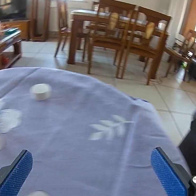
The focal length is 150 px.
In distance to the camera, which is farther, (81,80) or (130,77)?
(130,77)

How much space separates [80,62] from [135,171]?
2.180 metres

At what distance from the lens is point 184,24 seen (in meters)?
2.938

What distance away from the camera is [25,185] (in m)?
0.137

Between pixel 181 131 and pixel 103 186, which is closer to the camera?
pixel 103 186

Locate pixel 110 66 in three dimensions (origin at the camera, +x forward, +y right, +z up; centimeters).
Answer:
(232.7, 20.4, 50.9)

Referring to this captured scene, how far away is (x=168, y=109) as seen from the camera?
1.655 metres

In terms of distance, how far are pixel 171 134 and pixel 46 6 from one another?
3.239m

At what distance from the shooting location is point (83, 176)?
16.2cm

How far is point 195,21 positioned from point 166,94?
2.555 meters

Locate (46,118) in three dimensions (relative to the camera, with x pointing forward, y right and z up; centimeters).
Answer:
(23.1, -8.4, -3.3)

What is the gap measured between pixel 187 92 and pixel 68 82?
2.464 metres

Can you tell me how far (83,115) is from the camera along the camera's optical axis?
0.819 ft

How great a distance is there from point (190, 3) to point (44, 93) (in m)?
4.060

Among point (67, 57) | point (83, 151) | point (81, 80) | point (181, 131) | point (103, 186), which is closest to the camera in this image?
point (103, 186)

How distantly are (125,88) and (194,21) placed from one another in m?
2.934

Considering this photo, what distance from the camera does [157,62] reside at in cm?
205.6

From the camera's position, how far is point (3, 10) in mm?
2569

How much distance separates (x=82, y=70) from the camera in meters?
2.024

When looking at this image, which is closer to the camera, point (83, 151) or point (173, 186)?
point (173, 186)

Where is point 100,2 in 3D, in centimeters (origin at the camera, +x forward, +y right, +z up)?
(141.6, 4.3, 106.7)

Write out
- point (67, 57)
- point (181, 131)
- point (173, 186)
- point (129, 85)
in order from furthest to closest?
1. point (67, 57)
2. point (129, 85)
3. point (181, 131)
4. point (173, 186)

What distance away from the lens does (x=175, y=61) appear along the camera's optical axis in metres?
2.713
